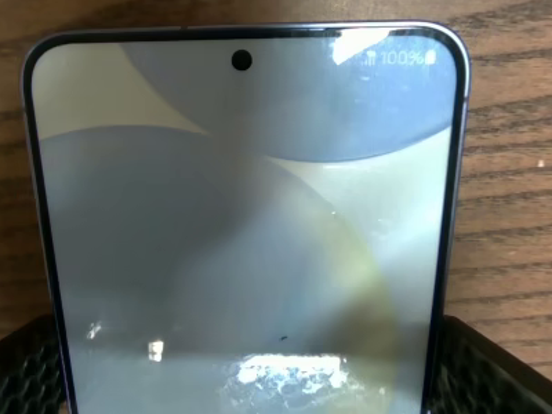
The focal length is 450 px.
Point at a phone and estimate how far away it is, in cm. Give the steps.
Location: (244, 148)
Edge pixels: (42, 229), (452, 224)
Size in the image = √((452 - 42)² + (229 - 224)²) = 410 px
True size ≈ 7.4 cm
Distance from the camera = focal length · true size / size in the image = 450 · 7.4 / 410 = 8.1 cm
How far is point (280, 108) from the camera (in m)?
0.075
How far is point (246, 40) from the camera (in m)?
0.073
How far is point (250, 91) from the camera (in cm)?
7.4
